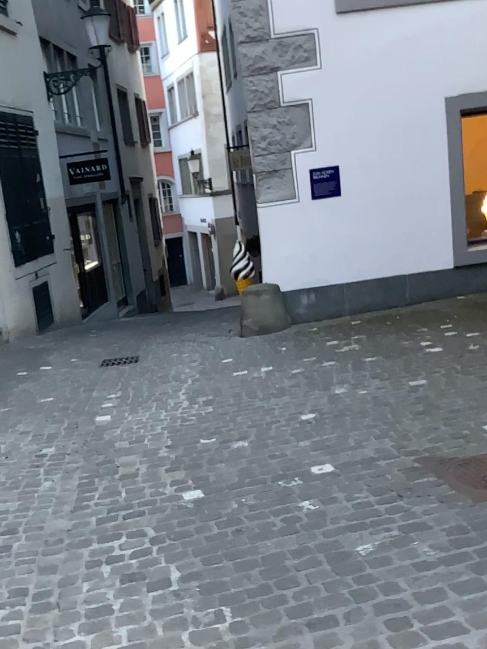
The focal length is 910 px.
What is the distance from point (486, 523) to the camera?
3.16 m

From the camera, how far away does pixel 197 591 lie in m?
2.98

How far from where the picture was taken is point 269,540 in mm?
3312

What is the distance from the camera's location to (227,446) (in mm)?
4644

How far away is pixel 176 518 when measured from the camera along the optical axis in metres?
3.69

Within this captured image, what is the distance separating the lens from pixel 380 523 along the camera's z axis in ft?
10.9
